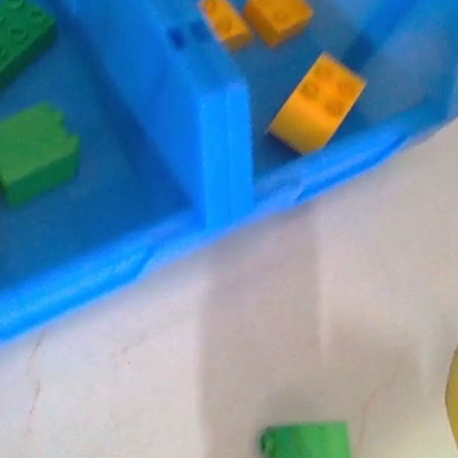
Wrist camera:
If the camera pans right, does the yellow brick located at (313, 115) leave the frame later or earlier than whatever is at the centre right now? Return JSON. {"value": "later"}
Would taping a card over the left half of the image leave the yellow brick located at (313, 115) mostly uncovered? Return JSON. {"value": "yes"}
